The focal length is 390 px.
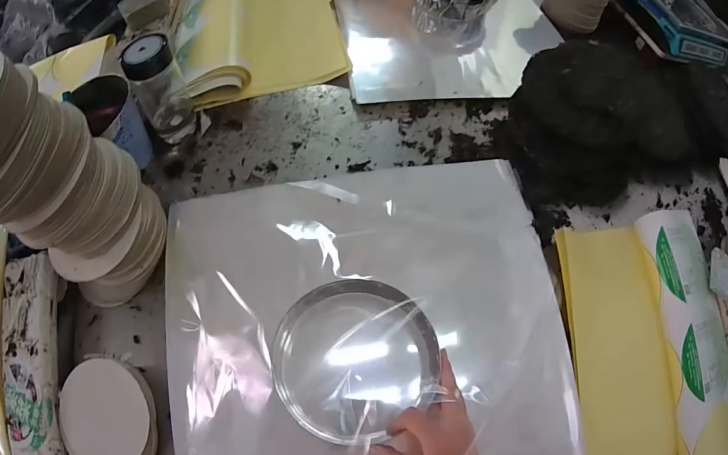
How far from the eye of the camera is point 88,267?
0.376m

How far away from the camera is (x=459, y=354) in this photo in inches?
16.85

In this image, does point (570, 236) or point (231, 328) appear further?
point (570, 236)

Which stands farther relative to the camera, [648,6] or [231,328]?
[648,6]

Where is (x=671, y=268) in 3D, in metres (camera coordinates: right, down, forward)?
(0.477, 0.053, 0.458)

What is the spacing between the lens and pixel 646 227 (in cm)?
51.0

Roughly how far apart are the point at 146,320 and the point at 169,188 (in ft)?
0.688

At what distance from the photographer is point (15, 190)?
23.4 cm

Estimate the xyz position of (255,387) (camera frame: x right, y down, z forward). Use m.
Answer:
(-0.113, 0.167, 0.371)

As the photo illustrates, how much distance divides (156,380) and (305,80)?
536 millimetres

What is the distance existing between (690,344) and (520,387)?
30.7 cm

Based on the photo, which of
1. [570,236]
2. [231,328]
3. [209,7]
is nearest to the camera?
[231,328]

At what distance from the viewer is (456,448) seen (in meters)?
0.311

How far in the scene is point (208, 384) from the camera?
385mm

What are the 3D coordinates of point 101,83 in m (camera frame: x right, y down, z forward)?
(-0.456, -0.262, 0.536)

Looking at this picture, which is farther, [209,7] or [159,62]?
[209,7]

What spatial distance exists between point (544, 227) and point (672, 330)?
0.268m

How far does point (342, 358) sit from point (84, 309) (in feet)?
1.309

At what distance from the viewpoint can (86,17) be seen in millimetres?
1039

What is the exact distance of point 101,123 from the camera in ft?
1.421

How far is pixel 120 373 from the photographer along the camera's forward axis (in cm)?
38.8

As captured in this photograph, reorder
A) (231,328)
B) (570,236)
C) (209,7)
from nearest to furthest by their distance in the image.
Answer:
(231,328) < (570,236) < (209,7)

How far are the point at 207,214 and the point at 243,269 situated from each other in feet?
0.388
